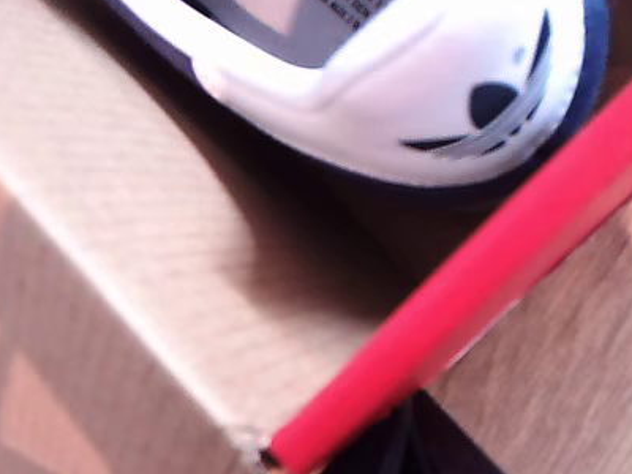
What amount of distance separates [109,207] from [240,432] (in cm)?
4.3

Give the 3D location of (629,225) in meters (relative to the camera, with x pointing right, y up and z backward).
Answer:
(0.078, 0.003, -0.171)

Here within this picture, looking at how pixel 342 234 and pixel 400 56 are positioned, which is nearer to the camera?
pixel 400 56

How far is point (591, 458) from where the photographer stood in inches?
6.84

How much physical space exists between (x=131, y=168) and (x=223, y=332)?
38mm

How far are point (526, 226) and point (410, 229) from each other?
117 mm

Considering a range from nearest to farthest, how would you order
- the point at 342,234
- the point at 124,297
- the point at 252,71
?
the point at 124,297
the point at 252,71
the point at 342,234

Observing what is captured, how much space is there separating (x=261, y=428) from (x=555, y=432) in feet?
0.370

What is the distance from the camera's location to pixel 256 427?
0.092 meters

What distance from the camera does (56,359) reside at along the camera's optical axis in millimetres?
110

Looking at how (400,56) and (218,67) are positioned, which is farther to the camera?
(218,67)

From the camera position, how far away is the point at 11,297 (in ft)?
0.373

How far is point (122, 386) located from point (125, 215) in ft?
0.089

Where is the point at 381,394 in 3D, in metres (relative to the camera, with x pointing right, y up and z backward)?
(0.008, -0.019, -0.084)

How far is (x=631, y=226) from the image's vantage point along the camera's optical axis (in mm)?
171

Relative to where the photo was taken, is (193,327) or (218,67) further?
(218,67)

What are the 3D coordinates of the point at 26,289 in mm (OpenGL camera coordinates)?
(-42, -8, -110)

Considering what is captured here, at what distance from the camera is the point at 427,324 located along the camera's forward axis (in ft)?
0.261

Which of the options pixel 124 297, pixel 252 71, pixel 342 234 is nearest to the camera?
pixel 124 297

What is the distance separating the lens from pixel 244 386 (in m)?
0.097

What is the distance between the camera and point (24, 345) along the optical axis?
0.116 metres

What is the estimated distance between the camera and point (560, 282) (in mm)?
177

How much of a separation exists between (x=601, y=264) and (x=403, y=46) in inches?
3.78
